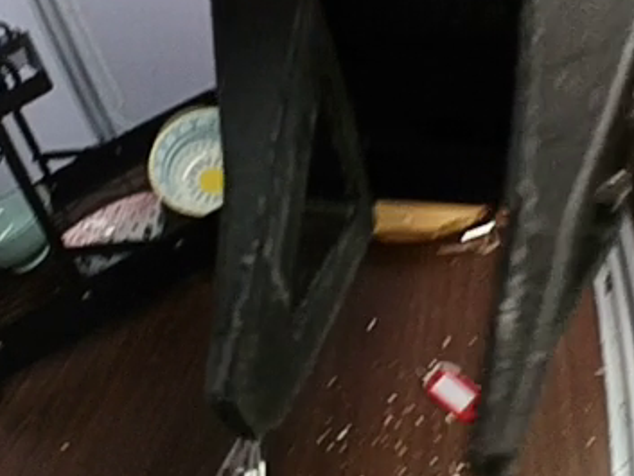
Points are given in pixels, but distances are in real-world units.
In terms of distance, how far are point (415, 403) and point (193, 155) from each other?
35.8 cm

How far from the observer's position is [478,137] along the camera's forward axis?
126mm

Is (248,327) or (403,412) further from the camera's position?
(403,412)

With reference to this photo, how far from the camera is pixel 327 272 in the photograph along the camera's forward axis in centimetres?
11.4

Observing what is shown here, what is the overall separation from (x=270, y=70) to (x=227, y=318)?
40 mm

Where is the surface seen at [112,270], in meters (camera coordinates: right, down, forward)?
(-0.178, 0.029, 0.505)

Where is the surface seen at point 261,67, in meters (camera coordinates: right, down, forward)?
(-0.009, -0.027, 0.095)

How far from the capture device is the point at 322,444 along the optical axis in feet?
1.330

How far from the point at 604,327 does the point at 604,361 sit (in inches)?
1.31

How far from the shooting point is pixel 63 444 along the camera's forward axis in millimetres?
450

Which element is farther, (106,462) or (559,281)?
(106,462)

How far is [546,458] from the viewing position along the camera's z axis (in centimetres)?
35.4

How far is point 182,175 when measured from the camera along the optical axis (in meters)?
0.621

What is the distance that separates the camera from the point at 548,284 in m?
0.070

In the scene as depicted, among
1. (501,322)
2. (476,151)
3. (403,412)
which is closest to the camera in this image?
(501,322)

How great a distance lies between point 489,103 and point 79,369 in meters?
0.495

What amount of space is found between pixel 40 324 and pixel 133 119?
541 millimetres

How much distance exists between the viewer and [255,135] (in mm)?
90

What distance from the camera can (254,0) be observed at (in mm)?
101

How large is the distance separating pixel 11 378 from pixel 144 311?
151 millimetres

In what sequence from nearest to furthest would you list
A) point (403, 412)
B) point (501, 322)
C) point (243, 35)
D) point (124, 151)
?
point (501, 322) → point (243, 35) → point (403, 412) → point (124, 151)

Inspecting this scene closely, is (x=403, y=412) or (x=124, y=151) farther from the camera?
(x=124, y=151)

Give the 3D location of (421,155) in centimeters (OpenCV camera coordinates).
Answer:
(2.3, -1.8, 13.1)
